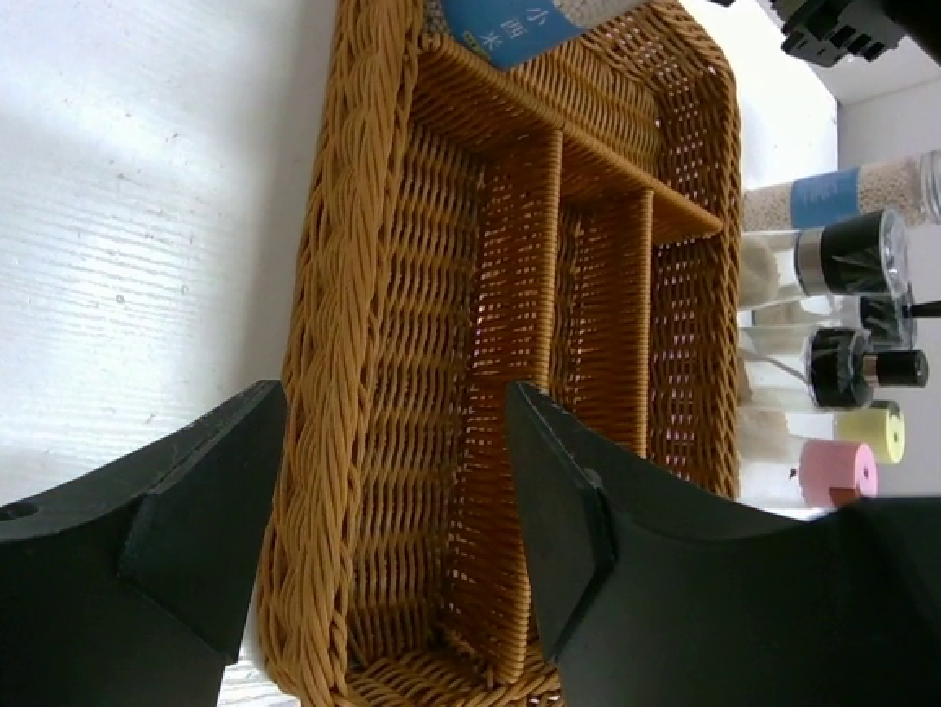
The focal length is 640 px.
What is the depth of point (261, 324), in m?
0.266
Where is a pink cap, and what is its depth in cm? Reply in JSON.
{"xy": [831, 473], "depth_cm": 42.1}
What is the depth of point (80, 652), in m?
0.065
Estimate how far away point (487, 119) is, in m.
0.307
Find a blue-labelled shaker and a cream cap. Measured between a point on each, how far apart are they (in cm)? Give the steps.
Blue-labelled shaker: pixel (847, 194), depth ≈ 51.0 cm
Cream cap: pixel (883, 430), depth ≈ 45.9 cm
Difference in the image plane ≈ 18.3 cm
Depth difference = 51.0 − 45.9 = 5.1 cm
Total distance = √(difference in the image plane² + depth difference²) = √(18.3² + 5.1²) = 19.0 cm
